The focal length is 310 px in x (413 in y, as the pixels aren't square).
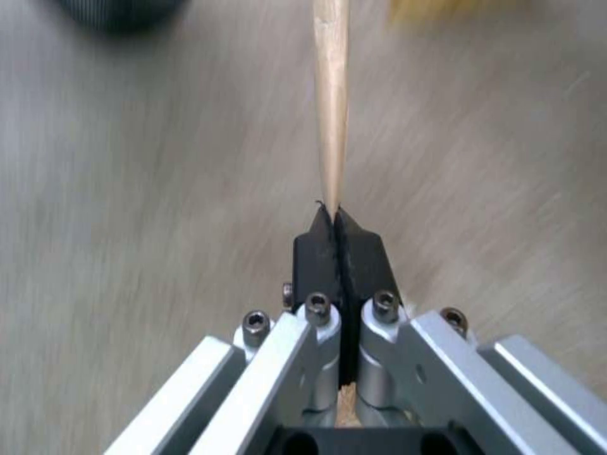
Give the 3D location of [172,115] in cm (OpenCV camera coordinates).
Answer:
(-14.5, -9.3, 33.6)

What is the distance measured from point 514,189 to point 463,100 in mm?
107

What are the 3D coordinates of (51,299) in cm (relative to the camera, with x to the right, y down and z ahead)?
(-22.1, 4.7, 26.4)

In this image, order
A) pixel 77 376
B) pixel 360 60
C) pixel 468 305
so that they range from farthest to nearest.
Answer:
pixel 360 60, pixel 468 305, pixel 77 376

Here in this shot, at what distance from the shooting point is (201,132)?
33.6 cm

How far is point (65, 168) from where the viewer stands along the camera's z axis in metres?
0.300

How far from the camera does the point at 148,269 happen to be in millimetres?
284

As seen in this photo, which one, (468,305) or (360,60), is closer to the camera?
(468,305)

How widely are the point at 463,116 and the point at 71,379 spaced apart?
470mm

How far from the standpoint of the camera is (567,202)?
37.5cm

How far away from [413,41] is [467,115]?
0.353 feet

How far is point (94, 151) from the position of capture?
0.309 m

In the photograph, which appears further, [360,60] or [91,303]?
[360,60]

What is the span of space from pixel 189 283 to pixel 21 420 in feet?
0.470

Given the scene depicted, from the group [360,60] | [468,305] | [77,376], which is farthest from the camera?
[360,60]

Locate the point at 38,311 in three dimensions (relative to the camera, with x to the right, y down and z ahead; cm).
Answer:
(-22.8, 5.5, 25.9)

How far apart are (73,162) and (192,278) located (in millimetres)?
153

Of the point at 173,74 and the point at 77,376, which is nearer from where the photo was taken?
the point at 77,376

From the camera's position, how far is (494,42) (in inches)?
17.55

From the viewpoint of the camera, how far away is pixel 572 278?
344mm

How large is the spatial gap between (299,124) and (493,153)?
0.810ft

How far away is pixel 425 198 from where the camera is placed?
13.74 inches

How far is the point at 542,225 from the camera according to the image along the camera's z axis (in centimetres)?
36.0
